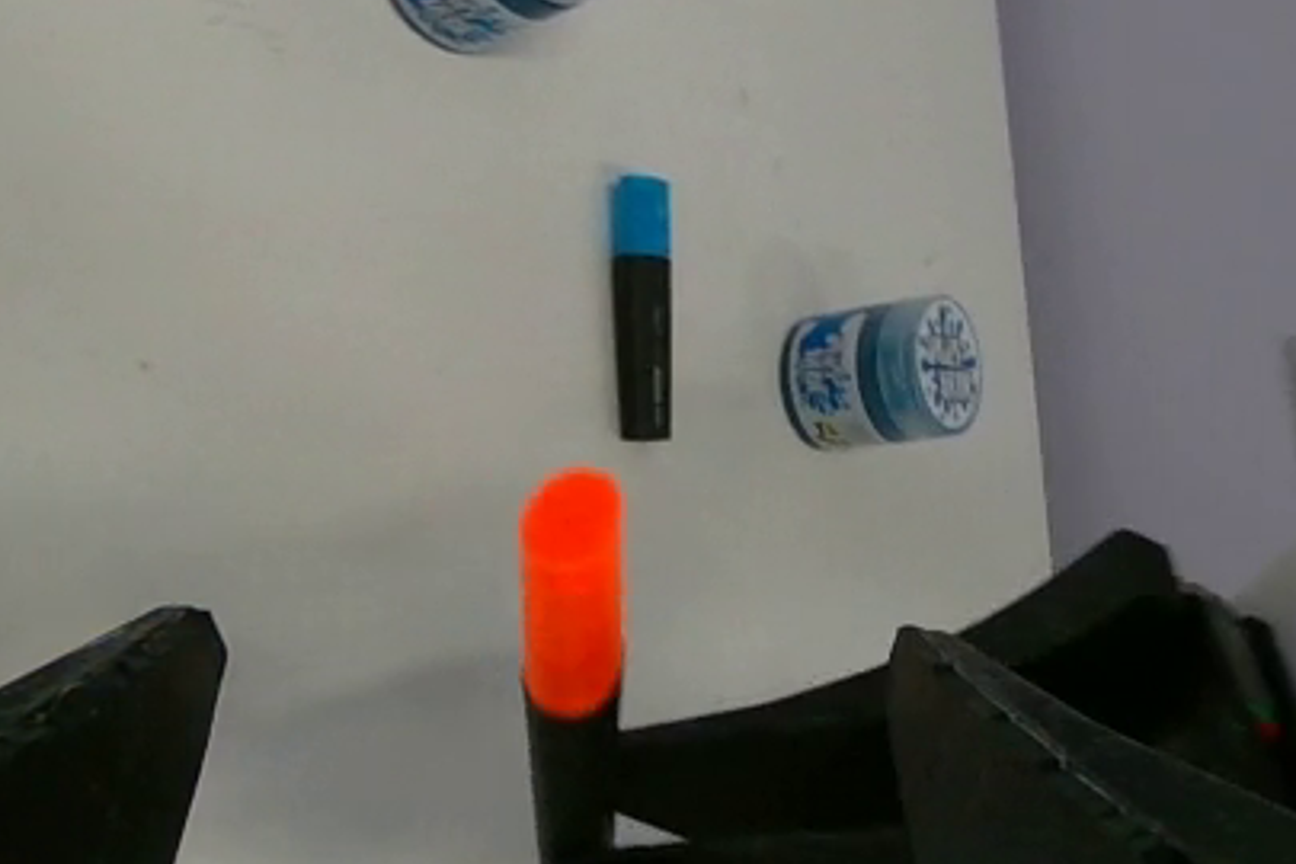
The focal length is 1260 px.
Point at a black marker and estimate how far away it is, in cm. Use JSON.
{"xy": [641, 206], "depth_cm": 49.8}
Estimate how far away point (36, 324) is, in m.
0.33
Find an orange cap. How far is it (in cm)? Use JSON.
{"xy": [571, 532], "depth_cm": 19.4}
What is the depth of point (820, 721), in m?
0.23
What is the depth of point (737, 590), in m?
0.55
